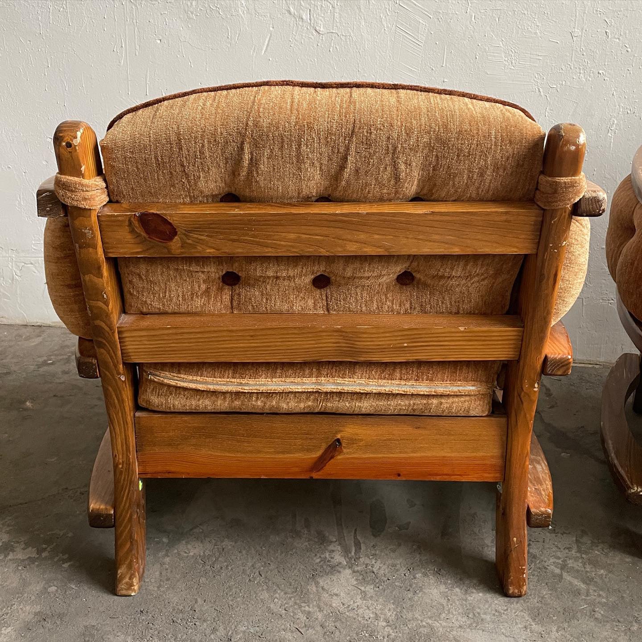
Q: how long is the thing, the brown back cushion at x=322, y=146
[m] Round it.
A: 0.6m
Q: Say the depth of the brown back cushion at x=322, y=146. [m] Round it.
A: 1.5m
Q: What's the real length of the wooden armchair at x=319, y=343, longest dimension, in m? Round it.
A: 0.8m
